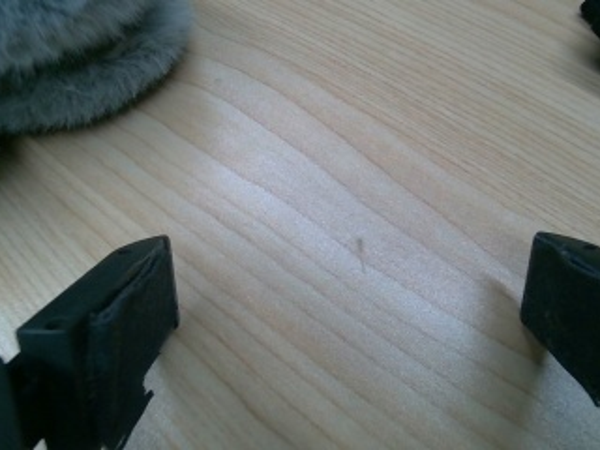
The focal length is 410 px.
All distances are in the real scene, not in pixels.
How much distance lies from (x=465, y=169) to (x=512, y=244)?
2.6 centimetres

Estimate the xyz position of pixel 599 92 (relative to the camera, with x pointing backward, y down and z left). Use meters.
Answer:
(-0.133, -0.045, -0.101)

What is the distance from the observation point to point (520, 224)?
0.110 metres

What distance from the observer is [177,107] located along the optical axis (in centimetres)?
13.4

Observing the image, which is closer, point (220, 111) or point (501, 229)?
point (501, 229)

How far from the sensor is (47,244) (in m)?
0.111

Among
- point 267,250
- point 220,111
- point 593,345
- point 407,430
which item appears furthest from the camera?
point 220,111

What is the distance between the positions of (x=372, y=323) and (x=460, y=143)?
0.209 ft

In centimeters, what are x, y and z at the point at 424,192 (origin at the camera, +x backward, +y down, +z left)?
(-11.6, -0.9, -3.6)

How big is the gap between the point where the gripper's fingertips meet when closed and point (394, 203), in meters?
0.019

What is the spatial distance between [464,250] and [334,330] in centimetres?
4.1

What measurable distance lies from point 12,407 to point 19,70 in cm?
9.7

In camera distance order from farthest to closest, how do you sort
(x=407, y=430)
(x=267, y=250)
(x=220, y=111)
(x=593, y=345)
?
(x=220, y=111)
(x=267, y=250)
(x=407, y=430)
(x=593, y=345)

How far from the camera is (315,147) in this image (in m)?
0.125

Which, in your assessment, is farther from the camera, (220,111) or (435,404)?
(220,111)

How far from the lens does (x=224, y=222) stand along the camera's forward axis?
11.3cm

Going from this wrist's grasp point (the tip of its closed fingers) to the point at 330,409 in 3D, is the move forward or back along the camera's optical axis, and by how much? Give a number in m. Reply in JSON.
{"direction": "back", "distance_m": 0.022}

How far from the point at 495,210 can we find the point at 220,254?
7.7cm

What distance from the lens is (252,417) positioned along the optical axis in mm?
90

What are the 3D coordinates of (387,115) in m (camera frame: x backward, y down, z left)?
(-0.130, -0.035, -0.028)

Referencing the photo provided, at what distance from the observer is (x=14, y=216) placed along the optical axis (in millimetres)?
116

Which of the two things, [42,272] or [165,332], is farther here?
[42,272]

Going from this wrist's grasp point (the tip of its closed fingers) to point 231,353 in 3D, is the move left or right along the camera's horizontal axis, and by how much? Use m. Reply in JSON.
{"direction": "left", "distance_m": 0.029}

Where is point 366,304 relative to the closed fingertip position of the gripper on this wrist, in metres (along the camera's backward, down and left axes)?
(0.011, 0.013, -0.004)

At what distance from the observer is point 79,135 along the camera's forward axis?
12.9 centimetres

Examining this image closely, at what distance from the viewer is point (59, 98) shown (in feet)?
0.394

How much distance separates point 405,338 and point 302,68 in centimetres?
9.6
